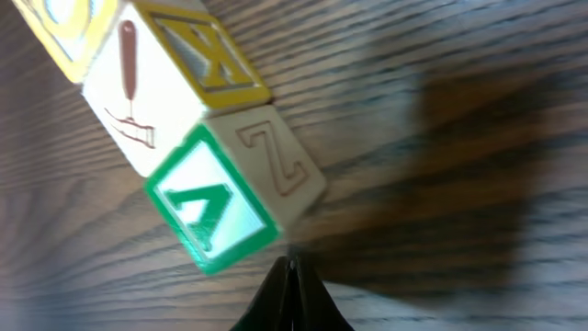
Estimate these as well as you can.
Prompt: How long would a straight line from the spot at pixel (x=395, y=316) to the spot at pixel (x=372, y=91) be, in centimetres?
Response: It's about 7.0 cm.

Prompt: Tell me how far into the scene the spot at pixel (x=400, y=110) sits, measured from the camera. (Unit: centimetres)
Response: That's 7.6 cm.

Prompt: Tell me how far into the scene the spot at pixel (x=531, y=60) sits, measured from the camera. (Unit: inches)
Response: Its depth is about 2.4 in.

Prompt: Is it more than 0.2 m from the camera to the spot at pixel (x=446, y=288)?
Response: no

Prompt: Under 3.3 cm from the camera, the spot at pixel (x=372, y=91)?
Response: no

